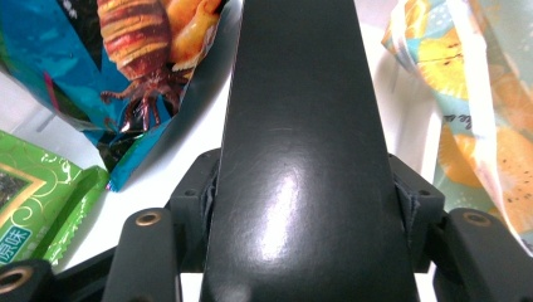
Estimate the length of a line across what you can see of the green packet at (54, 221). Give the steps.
Physical span ≈ 4.6 cm
Endpoints: (54, 154), (54, 263)
Span in pixels = 263 − 154 = 109 px
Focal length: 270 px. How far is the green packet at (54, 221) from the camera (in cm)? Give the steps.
Distance from the camera = focal length × physical span ÷ span in pixels = 270 × 4.6 ÷ 109 = 11.4 cm
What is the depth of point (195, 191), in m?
0.075
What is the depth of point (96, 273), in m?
0.064
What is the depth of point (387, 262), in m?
0.066
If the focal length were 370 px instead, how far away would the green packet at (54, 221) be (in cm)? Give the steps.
Distance from the camera = focal length × physical span ÷ span in pixels = 370 × 4.6 ÷ 109 = 15.6 cm
